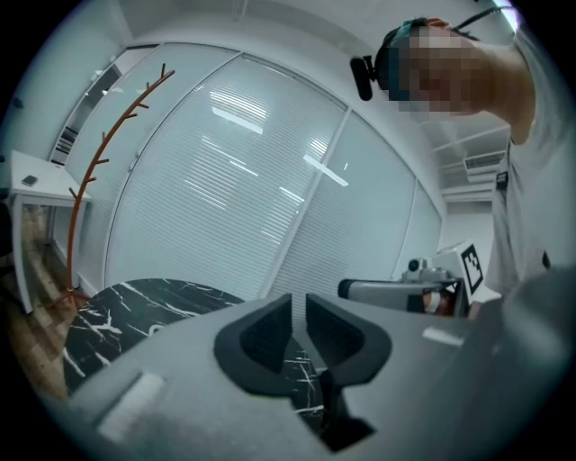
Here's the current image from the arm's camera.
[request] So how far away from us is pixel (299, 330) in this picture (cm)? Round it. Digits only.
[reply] 93
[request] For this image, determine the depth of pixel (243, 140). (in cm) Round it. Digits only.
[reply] 75
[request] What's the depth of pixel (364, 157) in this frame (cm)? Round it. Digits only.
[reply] 102
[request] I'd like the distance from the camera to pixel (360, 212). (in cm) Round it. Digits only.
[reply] 102
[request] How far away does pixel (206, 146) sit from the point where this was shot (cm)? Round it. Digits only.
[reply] 68
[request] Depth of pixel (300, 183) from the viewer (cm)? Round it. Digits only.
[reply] 87
